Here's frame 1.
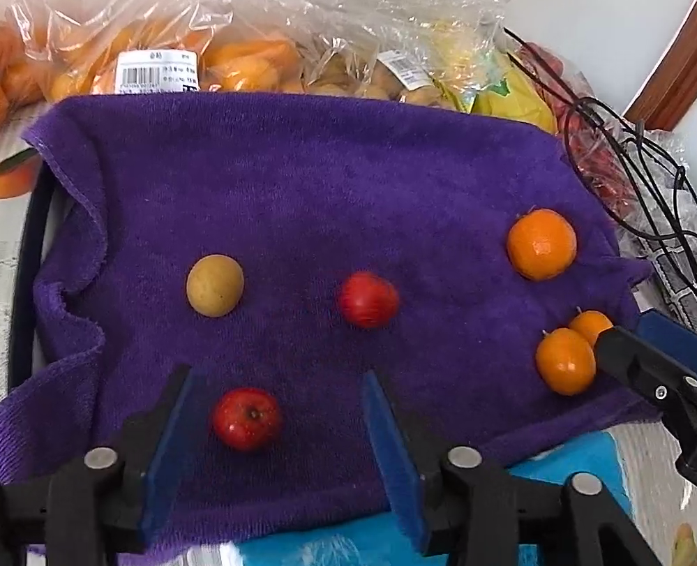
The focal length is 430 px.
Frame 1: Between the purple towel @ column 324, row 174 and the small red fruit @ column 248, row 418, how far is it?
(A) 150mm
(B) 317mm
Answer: A
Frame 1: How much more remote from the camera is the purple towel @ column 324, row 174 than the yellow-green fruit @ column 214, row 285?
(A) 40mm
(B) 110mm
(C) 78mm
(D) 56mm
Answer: C
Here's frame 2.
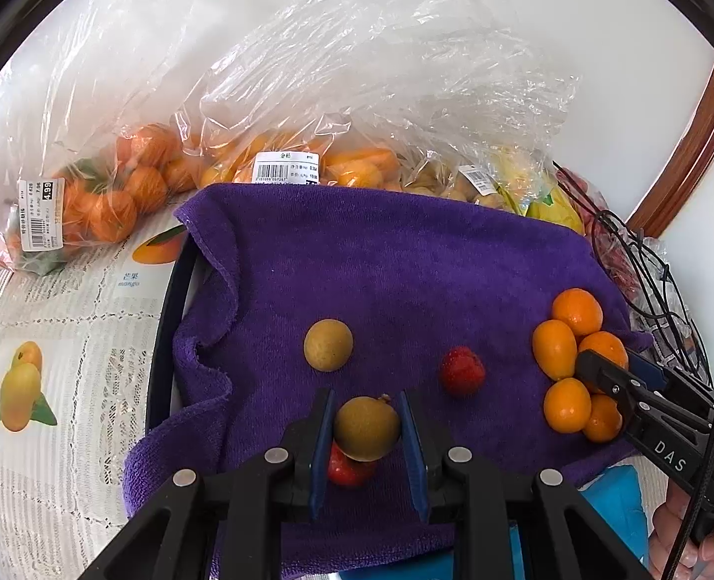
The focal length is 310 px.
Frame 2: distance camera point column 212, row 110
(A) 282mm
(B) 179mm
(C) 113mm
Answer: B
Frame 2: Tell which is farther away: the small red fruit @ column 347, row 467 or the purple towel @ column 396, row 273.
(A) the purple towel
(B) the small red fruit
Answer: A
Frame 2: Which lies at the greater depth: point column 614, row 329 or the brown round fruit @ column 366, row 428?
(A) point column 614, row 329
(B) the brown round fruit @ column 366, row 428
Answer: A
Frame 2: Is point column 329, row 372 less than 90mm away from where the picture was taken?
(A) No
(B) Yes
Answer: A
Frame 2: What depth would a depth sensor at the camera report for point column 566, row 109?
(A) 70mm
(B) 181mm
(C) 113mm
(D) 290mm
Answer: B
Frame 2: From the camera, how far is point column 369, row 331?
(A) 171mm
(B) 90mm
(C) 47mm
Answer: A
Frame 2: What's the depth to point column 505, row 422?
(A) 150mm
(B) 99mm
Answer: A
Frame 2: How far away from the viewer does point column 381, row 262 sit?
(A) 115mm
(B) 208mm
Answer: B
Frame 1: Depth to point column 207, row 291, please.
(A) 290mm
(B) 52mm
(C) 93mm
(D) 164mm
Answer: D
